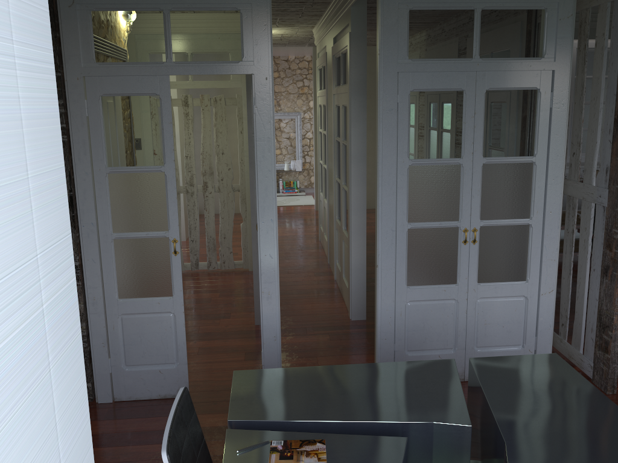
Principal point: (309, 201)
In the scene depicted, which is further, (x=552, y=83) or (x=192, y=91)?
(x=192, y=91)

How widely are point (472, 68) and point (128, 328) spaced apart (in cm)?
285

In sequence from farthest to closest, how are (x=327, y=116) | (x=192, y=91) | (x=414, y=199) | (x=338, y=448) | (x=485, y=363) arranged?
1. (x=192, y=91)
2. (x=327, y=116)
3. (x=414, y=199)
4. (x=485, y=363)
5. (x=338, y=448)

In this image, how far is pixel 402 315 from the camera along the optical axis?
3.72 m

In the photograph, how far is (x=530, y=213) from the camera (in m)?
3.68

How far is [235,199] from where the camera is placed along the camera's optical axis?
9.92 metres

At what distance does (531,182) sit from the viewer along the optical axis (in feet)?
11.9

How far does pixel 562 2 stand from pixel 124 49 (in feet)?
9.09

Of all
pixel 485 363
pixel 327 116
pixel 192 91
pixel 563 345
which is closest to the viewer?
pixel 485 363

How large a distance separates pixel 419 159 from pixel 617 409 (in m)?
1.81

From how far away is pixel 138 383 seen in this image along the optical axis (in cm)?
366

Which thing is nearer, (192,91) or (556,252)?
(556,252)

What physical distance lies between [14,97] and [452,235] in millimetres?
3451

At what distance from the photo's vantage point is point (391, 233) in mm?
3596

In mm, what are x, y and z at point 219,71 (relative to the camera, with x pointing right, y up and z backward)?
(-557, 810, -3319)

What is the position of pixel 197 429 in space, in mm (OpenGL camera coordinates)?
(-433, -887, -2077)

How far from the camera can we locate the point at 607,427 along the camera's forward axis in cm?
220

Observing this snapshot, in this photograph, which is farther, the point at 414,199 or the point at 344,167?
the point at 344,167

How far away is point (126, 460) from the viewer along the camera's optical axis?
3.06 metres

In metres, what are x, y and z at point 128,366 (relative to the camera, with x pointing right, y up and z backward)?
(-1.23, -1.13, -3.65)

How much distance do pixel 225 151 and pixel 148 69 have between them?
298 centimetres

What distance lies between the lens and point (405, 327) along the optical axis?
375cm

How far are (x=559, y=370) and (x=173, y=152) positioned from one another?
2.52 meters
